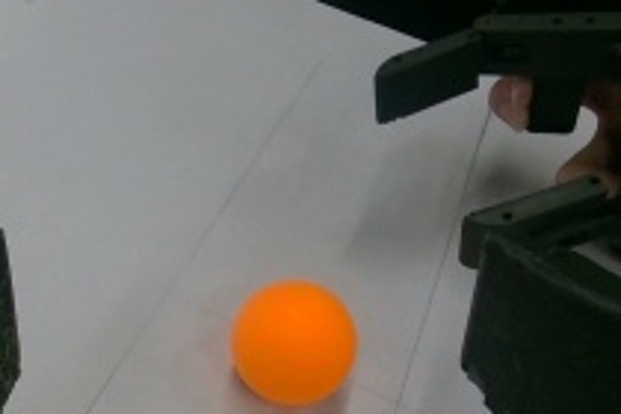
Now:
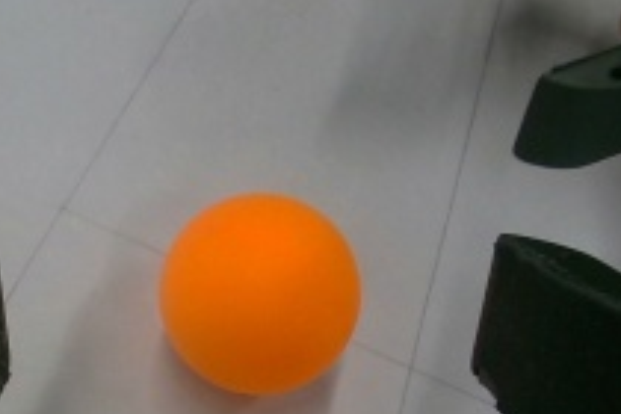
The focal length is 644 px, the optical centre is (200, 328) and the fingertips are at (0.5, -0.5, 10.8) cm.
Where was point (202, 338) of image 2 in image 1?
[257, 365]
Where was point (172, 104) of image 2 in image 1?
[240, 229]
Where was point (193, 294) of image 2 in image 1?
[254, 335]
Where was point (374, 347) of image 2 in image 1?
[372, 389]
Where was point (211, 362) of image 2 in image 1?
[262, 381]
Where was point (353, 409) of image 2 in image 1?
out of view
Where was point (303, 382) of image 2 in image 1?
[320, 395]
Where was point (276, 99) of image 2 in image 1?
[310, 227]
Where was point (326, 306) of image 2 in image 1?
[335, 344]
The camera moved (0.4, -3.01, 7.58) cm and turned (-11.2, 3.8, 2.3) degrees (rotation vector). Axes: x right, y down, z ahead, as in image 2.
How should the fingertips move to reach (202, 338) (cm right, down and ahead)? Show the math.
Match in image 1: (257, 365)
Lens distortion: small
With the camera's turn undone = (257, 365) rotated by (11.2, -3.8, -2.3) degrees = (213, 237)
Disparity in y = 237 - 338 = -101 px
Pixels from centre = 237 - 328 = -91 px
Depth = (focal length * move down - pixels from centre * move ahead) / disparity = (644 * (-3.01) - (-91) * 7.58) / (-101) = (-1938.44 - (-689.78)) / (-101) = -1248.66 / (-101) = 12.4 cm
Right of the camera = (x - centre x) * depth / focal length = (202 - 200) * 12.4 / 644 = 0.0 cm
Down from the camera = (y - centre y) * depth / focal length = (338 - 328) * 12.4 / 644 = 0.2 cm
Offset = (right, down, depth) - fingertips = (0.0, 0.2, 12.4) - (0.5, -0.5, 10.8) = (-0.5, 0.7, 1.6) cm
Would closing now pinch that exact spot? maybe
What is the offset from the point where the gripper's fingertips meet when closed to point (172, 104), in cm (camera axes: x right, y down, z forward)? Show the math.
Match in image 1: (240, 229)
Lens distortion: small
With the camera's turn undone = (240, 229) rotated by (11.2, -3.8, -2.3) degrees = (191, 94)
Disparity in x = 191 - 172 = 19 px
Pixels from centre = 191 - 200 = -9 px
Depth = (focal length * move right - pixels from centre * move ahead) / disparity = (644 * 0.4 - (-9) * 7.58) / 19 = (257.6 - (-68.22)) / 19 = 325.82 / 19 = 17.1 cm
Right of the camera = (x - centre x) * depth / focal length = (172 - 200) * 17.1 / 644 = -0.7 cm
Down from the camera = (y - centre y) * depth / focal length = (104 - 328) * 17.1 / 644 = -5.9 cm
Offset = (right, down, depth) - fingertips = (-0.7, -5.9, 17.1) - (0.5, -0.5, 10.8) = (-1.2, -5.4, 6.3) cm
Would closing now pinch that exact spot? no
